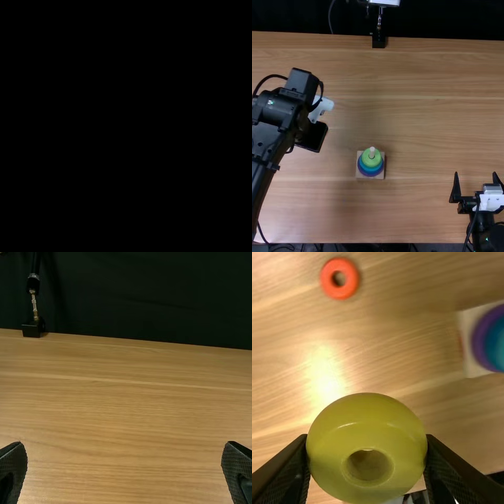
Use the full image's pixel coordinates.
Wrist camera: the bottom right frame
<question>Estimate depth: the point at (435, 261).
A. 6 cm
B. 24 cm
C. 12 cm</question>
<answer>B.</answer>
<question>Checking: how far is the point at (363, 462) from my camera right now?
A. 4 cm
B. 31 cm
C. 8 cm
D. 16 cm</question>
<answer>C.</answer>
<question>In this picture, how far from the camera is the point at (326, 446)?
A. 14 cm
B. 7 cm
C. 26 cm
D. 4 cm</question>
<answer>B.</answer>
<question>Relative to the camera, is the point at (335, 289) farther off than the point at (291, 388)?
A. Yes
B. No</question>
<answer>B.</answer>
